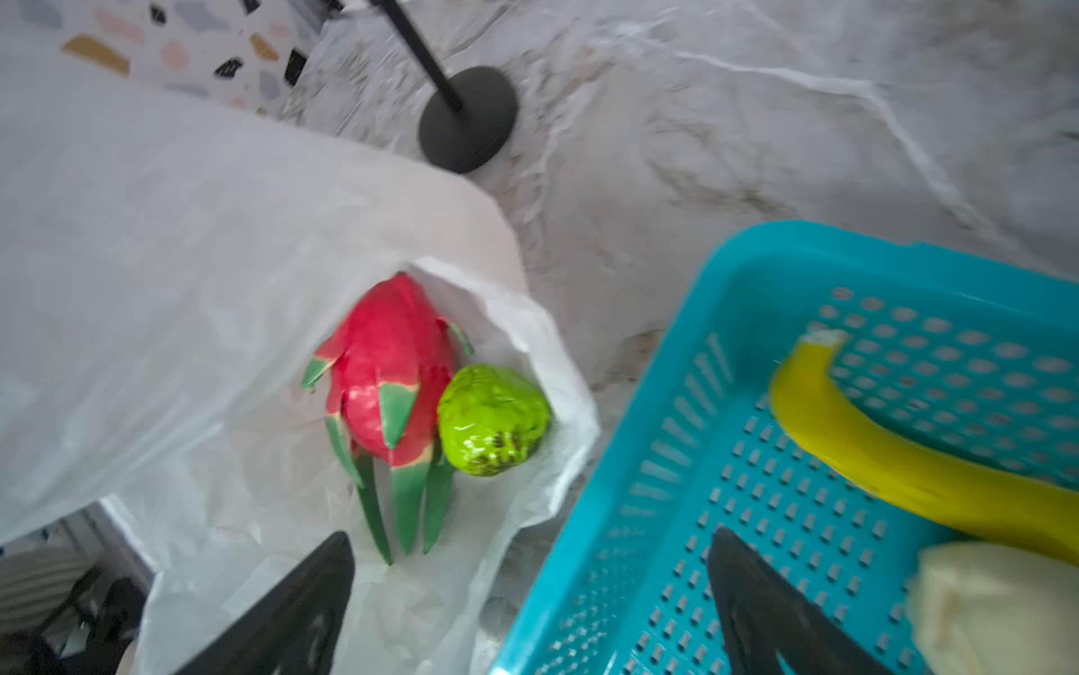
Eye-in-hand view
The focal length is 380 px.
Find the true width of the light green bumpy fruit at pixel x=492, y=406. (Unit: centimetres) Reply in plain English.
From the image, the width of the light green bumpy fruit at pixel x=492, y=406 is estimated at 6.6 centimetres.
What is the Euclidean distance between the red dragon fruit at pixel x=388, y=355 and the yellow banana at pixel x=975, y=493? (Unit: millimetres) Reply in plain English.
In the real scene, the red dragon fruit at pixel x=388, y=355 and the yellow banana at pixel x=975, y=493 are separated by 310 millimetres, point to point.
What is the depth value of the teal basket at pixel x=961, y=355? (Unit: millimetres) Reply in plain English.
Measured from the camera, the teal basket at pixel x=961, y=355 is 147 millimetres away.
